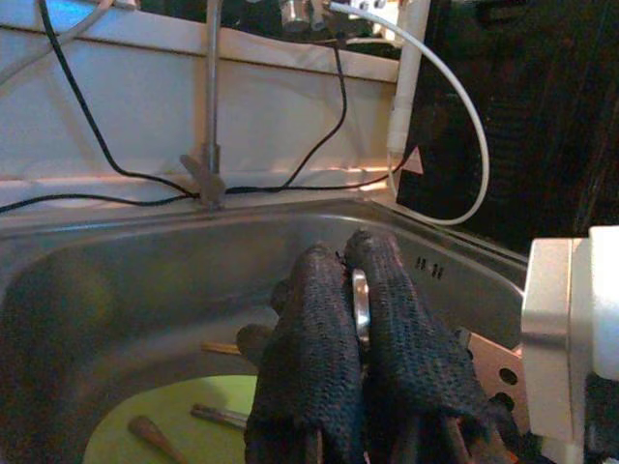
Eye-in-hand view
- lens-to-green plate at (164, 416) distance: 414 millimeters
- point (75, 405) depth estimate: 396 millimeters
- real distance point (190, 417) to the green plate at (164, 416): 26 millimeters
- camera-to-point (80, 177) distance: 483 millimeters
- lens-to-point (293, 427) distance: 54 millimeters
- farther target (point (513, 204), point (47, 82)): Point (513, 204)
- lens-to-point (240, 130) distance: 588 millimeters
